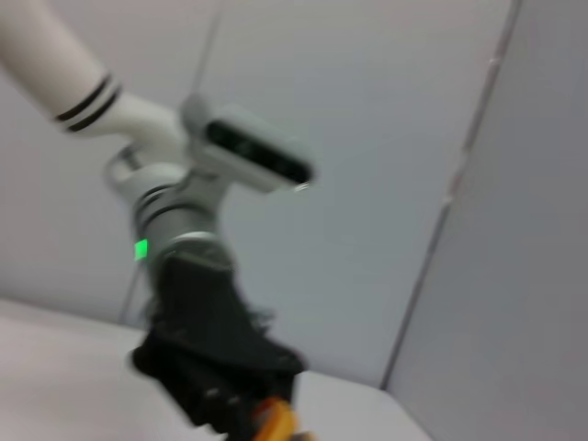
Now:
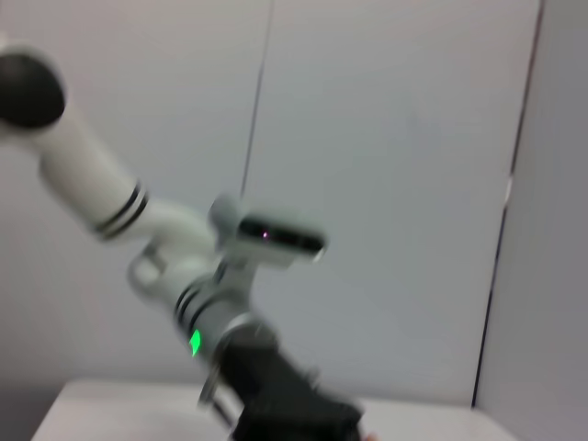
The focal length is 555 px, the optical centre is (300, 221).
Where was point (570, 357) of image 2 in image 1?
[482, 357]
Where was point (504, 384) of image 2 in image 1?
[416, 373]
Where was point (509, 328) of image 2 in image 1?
[431, 319]
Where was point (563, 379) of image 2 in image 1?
[472, 377]
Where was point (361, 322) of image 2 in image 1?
[288, 290]
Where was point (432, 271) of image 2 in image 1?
[367, 251]
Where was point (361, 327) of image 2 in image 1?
[287, 295]
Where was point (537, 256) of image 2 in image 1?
[472, 254]
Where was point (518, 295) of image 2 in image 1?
[446, 289]
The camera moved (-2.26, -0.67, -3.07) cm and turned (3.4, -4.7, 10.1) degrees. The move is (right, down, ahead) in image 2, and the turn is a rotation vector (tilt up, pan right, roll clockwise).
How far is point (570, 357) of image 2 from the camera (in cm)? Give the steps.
Match in image 1: (482, 357)
Lens distortion: small
Corrected for the turn = (482, 357) rotated by (-3.4, 4.7, -10.1) degrees = (562, 357)
Parallax in x = 562 - 570 = -8 px, too small to triangulate
Depth: about 78.3 cm
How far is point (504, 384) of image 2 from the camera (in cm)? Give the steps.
Match in image 1: (416, 373)
Lens distortion: small
Corrected for the turn = (416, 373) rotated by (-3.4, 4.7, -10.1) degrees = (496, 385)
Parallax in x = 496 - 504 = -8 px, too small to triangulate
Depth: about 89.0 cm
